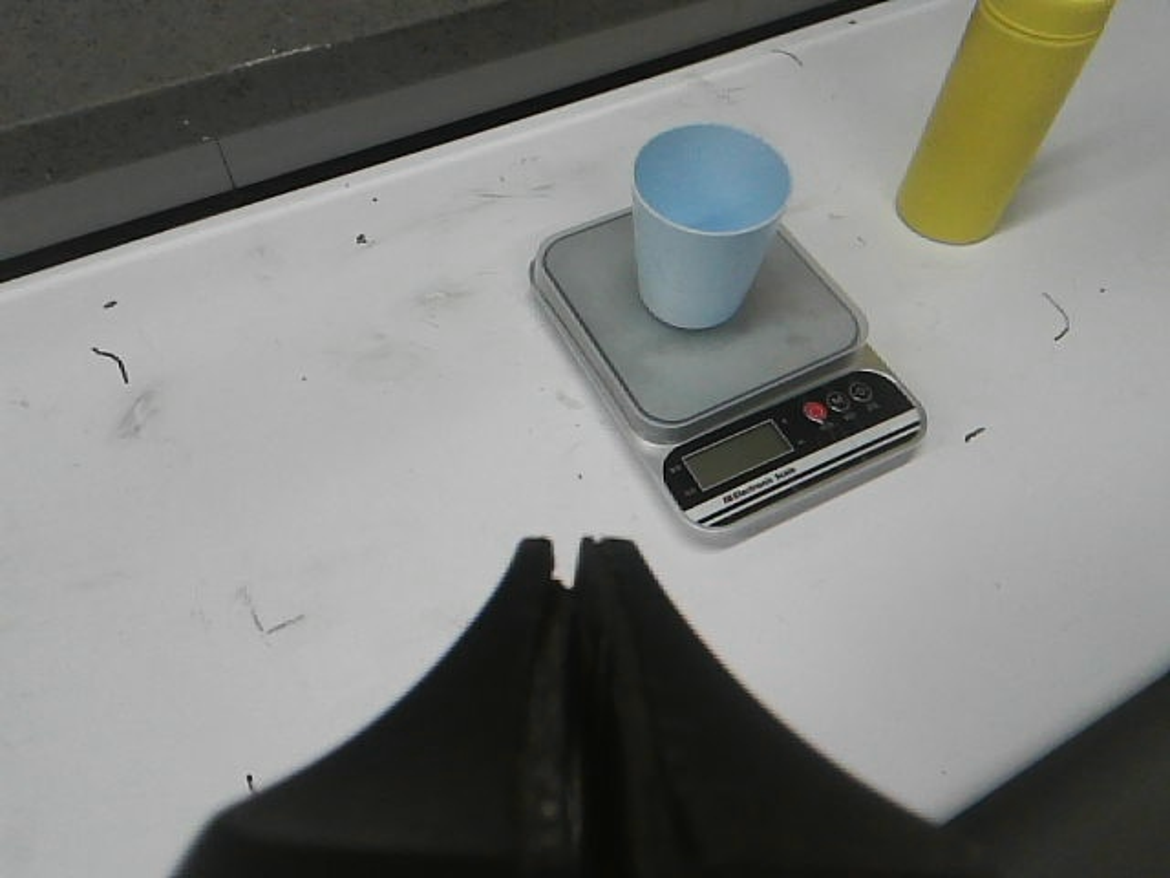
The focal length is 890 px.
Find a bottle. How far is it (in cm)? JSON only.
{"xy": [1021, 53], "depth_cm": 45.7}
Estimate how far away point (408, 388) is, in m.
0.490
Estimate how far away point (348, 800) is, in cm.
6.1
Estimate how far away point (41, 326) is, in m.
0.508
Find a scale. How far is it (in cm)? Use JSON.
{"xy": [757, 416], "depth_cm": 45.7}
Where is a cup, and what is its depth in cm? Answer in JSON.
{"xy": [713, 187], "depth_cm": 45.9}
